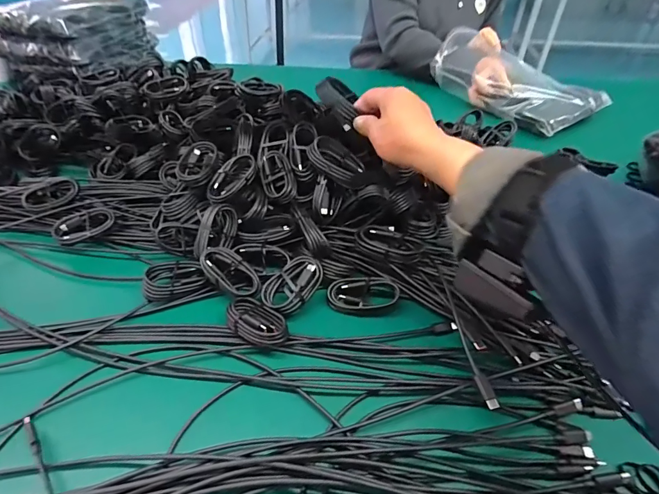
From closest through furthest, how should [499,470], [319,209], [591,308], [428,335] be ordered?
[591,308], [499,470], [428,335], [319,209]

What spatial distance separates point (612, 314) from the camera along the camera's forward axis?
23.5 centimetres

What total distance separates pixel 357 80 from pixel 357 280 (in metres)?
0.752

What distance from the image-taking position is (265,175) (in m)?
0.489

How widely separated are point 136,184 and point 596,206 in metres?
0.542

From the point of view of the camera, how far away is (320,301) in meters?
0.438

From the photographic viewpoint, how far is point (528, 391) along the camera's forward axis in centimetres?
37.5

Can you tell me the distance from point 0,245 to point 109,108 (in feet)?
1.048

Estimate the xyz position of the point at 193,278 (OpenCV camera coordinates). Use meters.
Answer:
(-0.157, 0.036, 0.448)

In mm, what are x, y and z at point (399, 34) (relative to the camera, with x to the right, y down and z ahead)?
(175, -546, 1043)

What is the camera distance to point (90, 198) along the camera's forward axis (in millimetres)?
532

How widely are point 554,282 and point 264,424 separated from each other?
358 millimetres

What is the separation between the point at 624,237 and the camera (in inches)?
9.42

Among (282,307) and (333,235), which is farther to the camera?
(333,235)

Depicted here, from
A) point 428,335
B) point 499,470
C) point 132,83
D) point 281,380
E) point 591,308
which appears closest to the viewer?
point 591,308

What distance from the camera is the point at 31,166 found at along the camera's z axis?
2.063 feet

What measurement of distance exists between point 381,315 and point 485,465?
0.551ft

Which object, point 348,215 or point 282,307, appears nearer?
point 282,307

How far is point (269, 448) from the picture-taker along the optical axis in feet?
1.011

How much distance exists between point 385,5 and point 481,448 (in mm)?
1080

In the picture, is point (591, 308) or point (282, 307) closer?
point (591, 308)

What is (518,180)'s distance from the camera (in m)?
0.295

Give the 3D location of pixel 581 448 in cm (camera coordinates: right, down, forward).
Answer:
(19.6, 15.9, 33.2)
